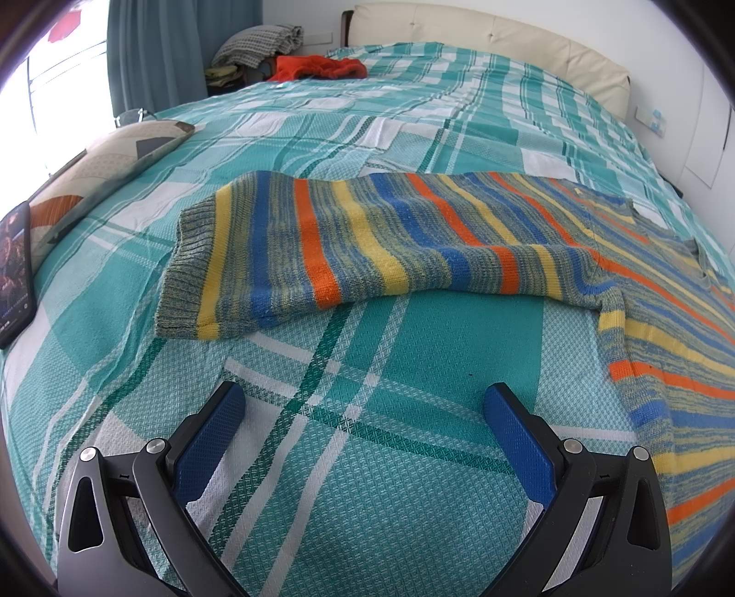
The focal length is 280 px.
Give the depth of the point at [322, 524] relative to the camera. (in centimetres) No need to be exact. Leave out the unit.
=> 6
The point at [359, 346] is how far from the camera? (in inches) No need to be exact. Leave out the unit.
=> 4
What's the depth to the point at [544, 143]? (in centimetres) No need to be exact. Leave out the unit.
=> 28
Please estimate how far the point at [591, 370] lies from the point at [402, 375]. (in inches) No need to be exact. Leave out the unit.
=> 4
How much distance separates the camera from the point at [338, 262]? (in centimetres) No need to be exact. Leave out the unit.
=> 12
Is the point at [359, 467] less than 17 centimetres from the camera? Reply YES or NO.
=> YES
